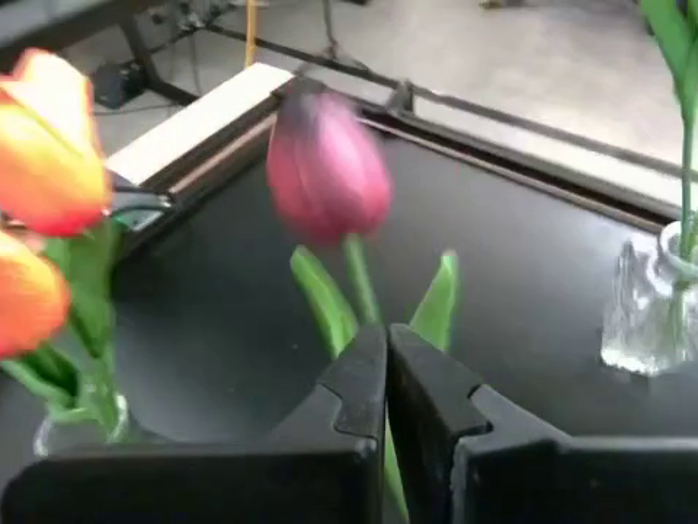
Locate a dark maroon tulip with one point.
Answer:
(327,166)

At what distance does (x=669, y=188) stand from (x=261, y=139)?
167.4 centimetres

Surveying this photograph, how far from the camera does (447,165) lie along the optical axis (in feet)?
1.922

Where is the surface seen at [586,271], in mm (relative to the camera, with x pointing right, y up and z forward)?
(234, -9, 463)

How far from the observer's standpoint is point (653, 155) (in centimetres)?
184.0

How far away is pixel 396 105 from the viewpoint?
25.40 inches

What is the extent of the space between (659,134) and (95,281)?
2280 millimetres

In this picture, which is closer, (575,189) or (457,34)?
(575,189)

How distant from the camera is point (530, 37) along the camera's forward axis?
8.396ft

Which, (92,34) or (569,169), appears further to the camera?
(92,34)

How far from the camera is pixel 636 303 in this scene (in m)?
0.332

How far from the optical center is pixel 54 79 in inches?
5.88

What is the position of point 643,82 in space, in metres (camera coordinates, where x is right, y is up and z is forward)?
(1.369, 0.836, 2.176)

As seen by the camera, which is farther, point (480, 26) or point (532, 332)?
point (480, 26)

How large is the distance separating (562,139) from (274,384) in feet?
6.318

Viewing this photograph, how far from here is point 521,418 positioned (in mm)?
64

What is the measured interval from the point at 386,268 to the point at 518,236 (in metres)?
0.145

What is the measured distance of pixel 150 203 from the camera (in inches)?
21.80
